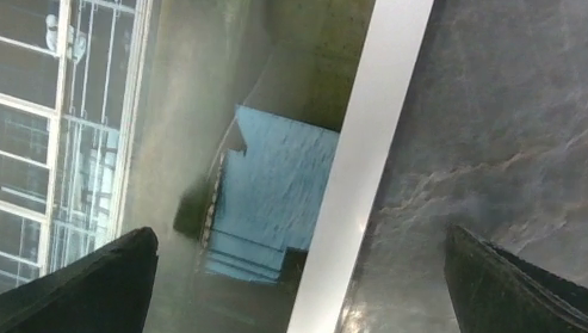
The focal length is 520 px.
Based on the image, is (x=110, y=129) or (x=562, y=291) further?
(x=110, y=129)

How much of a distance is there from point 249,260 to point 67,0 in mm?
94

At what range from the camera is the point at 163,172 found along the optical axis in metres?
0.16

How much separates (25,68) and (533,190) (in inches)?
6.10

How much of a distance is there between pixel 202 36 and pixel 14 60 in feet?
0.20

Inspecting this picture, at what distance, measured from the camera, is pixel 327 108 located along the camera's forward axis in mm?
146

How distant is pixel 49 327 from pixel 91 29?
9.5 centimetres

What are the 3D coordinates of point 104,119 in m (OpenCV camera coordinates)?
(-0.058, -0.014, 0.158)

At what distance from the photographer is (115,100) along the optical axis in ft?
0.51

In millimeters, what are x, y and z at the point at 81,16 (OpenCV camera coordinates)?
(-62, -44, 152)

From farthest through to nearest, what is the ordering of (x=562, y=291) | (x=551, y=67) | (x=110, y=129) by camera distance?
(x=110, y=129)
(x=551, y=67)
(x=562, y=291)

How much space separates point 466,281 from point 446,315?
0.109 feet

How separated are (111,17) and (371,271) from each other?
0.353ft

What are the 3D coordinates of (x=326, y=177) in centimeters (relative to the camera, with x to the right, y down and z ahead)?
(0.9, 0.3, 15.1)

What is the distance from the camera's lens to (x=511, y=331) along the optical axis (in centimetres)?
10.1

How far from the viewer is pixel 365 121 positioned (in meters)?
0.15

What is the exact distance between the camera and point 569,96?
136 mm

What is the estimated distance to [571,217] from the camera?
14.3 cm

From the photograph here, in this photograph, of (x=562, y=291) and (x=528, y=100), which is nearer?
(x=562, y=291)

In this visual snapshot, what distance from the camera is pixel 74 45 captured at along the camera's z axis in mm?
154

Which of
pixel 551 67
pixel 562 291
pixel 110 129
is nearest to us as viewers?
pixel 562 291

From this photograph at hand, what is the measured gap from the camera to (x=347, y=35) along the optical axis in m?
0.14

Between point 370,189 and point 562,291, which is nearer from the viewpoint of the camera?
point 562,291
